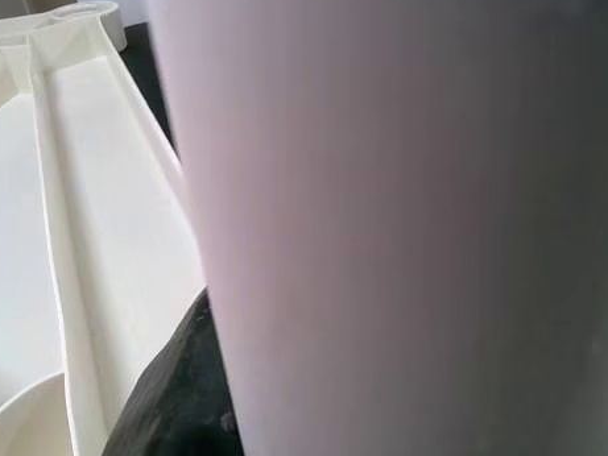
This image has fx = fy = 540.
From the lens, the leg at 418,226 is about 1.9in away.
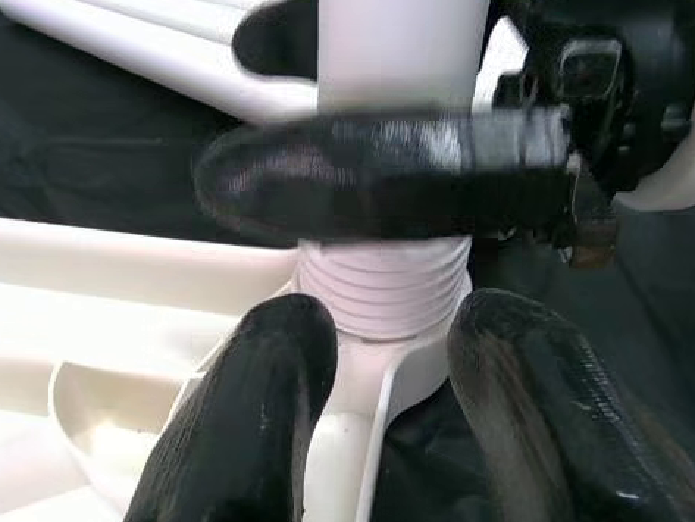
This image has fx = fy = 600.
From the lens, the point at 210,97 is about 12.5in away.
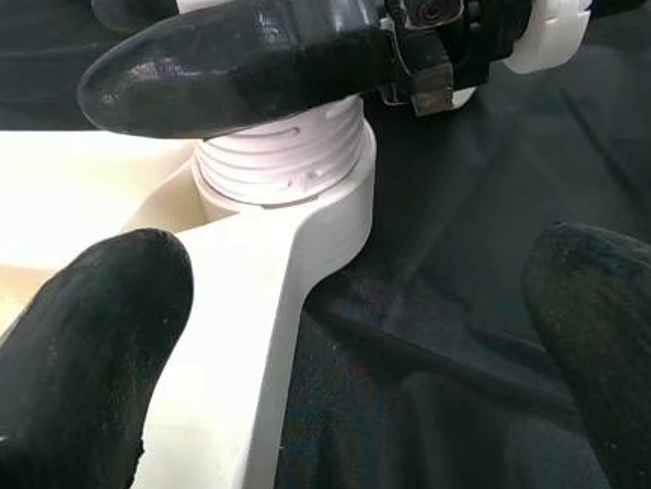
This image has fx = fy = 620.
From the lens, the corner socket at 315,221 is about 7.2in away.
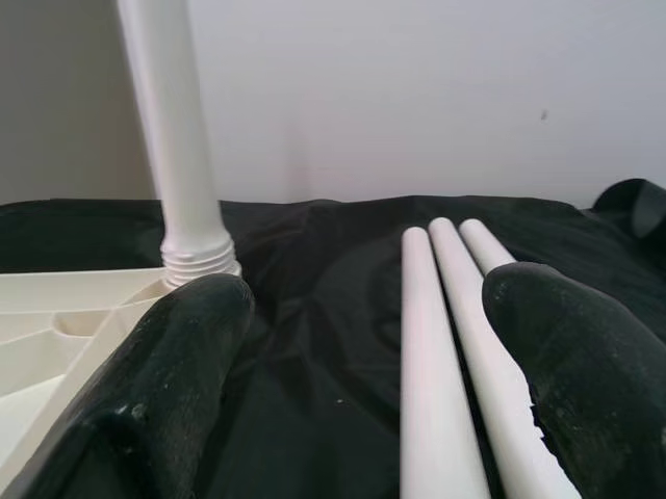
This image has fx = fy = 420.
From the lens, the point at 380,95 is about 18.5in away.
